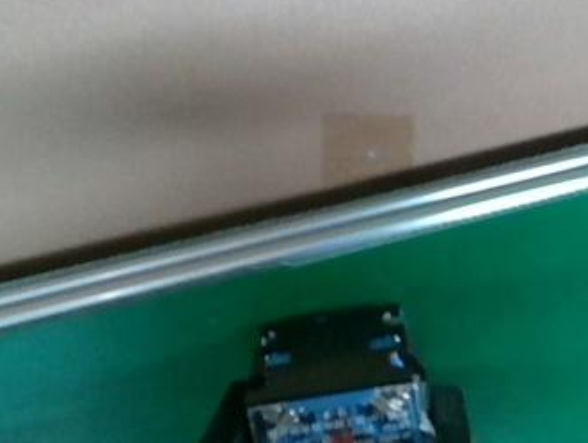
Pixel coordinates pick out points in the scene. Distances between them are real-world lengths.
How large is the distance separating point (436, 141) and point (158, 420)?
0.375 ft

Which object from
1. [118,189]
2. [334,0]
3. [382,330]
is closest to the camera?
[382,330]

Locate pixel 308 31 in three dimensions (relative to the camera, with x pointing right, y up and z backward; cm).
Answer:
(0.4, 5.7, -20.5)

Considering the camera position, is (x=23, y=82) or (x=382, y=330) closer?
(x=382, y=330)

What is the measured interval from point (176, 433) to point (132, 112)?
95 millimetres

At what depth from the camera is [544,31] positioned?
0.203 metres

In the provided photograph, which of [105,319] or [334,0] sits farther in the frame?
[334,0]

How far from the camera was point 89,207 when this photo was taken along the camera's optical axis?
22.5cm

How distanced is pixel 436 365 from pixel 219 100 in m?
0.103

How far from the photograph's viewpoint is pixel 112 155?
21.9 cm

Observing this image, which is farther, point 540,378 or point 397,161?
point 397,161

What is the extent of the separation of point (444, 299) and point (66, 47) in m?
0.132

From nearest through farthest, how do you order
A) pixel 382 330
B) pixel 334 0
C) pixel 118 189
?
pixel 382 330 < pixel 334 0 < pixel 118 189

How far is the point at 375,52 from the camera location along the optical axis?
20.7cm

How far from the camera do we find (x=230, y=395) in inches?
6.05

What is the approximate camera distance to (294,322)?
16.3cm

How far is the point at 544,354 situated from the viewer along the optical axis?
0.543 ft

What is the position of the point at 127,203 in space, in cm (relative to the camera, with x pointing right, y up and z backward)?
(-5.1, 0.6, -22.5)

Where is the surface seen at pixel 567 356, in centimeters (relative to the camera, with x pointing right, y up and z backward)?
(6.8, -3.4, -16.5)

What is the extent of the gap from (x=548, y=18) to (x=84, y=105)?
144mm

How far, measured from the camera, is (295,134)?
0.709 ft

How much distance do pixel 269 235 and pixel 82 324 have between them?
0.046m

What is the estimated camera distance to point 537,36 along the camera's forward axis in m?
0.204
